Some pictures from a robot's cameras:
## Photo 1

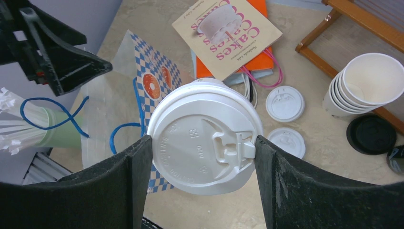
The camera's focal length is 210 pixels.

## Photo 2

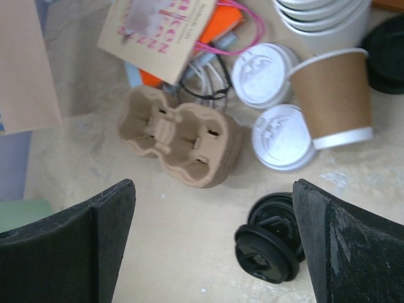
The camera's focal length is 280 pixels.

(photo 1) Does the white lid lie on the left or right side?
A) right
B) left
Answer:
A) right
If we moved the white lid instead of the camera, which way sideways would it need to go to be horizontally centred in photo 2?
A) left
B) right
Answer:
A) left
